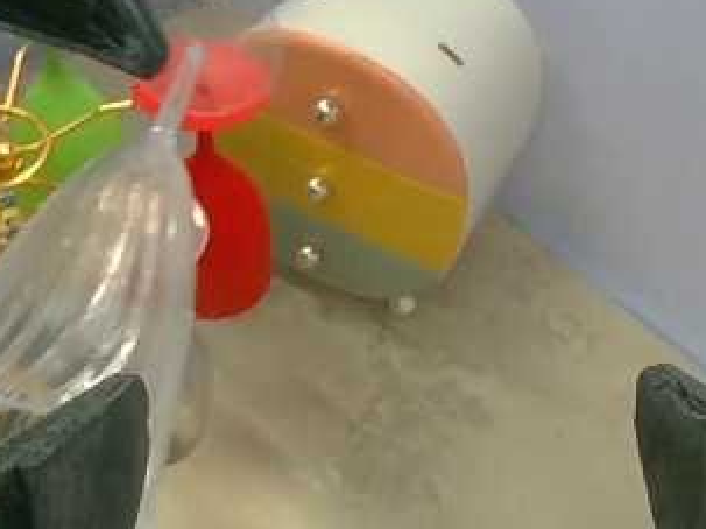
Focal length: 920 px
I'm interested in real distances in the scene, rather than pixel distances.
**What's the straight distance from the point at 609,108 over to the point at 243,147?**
30.8cm.

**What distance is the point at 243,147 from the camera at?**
72.7cm.

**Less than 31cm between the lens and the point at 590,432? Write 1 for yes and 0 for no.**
0

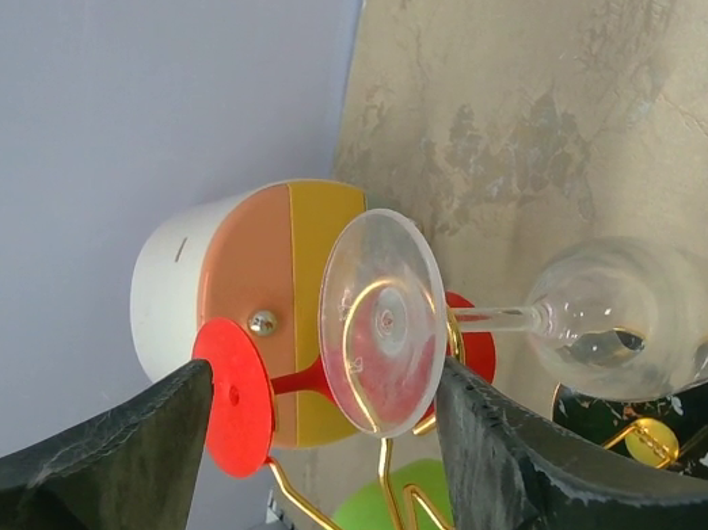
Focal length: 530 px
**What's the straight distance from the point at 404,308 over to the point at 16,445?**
57.0cm.

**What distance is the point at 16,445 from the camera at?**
55.1cm.

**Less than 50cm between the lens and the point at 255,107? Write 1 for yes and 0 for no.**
0

